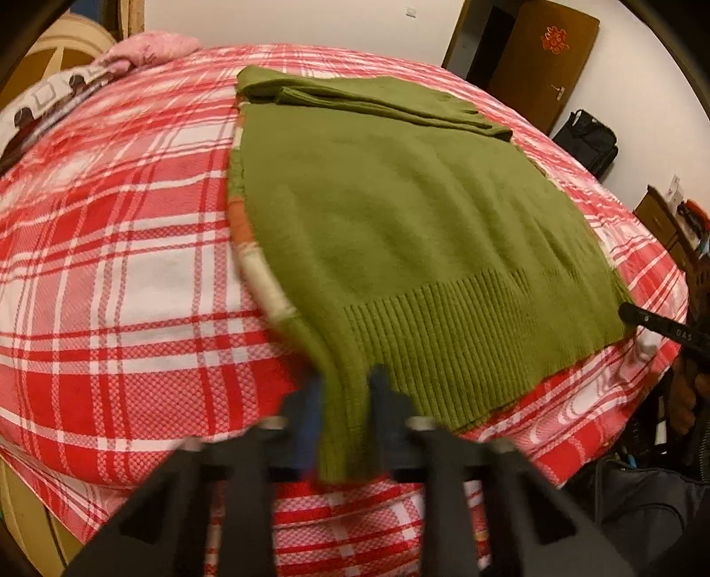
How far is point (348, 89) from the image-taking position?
29.6 cm

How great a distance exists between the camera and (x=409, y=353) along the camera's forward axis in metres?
0.124

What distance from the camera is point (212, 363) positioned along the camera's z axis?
0.359ft

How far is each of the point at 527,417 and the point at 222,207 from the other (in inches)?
9.35

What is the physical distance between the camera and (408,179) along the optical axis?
181 mm

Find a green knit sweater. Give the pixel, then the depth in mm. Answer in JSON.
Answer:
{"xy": [400, 231], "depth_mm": 155}

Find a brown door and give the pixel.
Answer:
(546,58)

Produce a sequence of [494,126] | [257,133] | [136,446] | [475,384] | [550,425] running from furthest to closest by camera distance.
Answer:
[494,126] > [257,133] > [550,425] > [475,384] > [136,446]

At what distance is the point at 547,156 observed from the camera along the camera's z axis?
0.420m

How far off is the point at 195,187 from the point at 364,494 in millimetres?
203

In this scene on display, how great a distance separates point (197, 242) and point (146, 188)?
77mm

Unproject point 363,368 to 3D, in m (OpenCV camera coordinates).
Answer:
(0.007, 0.028, 0.112)

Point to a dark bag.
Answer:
(586, 142)

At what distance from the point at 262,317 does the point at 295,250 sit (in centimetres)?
3.7

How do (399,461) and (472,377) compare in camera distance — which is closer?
(399,461)

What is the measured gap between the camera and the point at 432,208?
170mm

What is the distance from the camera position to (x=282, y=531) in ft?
0.292

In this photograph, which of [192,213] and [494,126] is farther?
[494,126]

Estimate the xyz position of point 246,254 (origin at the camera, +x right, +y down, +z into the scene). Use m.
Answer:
(-0.050, -0.024, 0.128)

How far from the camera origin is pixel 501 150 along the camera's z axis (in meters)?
0.281
